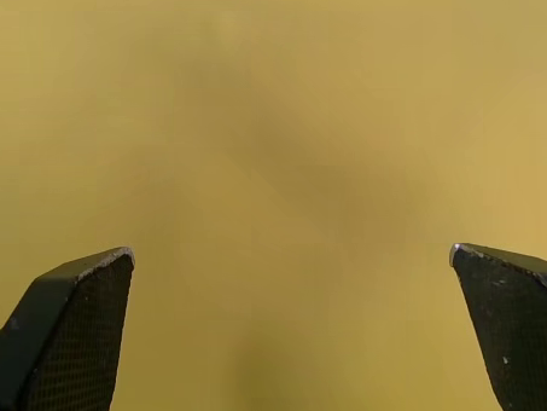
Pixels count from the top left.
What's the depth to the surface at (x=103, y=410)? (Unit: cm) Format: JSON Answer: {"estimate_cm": 8.0}
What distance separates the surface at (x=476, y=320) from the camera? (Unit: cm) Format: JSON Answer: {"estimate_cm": 9.5}
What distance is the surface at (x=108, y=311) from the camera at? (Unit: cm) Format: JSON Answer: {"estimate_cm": 8.5}
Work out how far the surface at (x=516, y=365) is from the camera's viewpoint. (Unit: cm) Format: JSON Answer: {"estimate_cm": 8.0}
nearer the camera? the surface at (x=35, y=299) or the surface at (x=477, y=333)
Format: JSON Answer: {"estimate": "surface at (x=35, y=299)"}
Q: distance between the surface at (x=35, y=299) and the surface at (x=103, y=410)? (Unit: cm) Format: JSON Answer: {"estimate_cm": 2.6}
